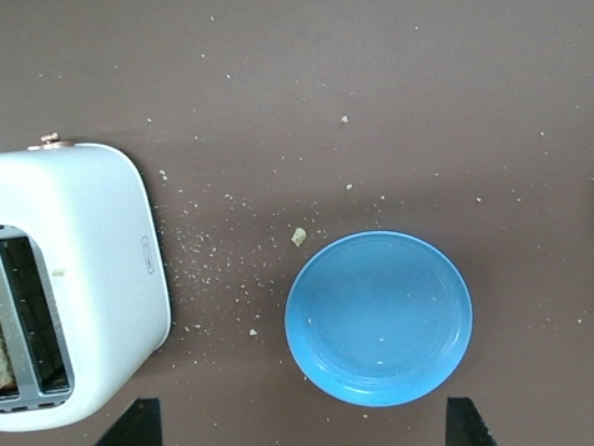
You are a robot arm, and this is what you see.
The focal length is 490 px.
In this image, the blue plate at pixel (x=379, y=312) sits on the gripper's right.
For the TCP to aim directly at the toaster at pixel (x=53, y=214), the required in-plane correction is 200 mm to the left and 53 mm up.
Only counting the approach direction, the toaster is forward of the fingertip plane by 196 mm.
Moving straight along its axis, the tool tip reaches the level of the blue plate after 362 mm.
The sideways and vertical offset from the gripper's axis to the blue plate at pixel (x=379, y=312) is 58 mm to the right and 65 mm down.
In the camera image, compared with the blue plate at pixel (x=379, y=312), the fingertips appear lower.
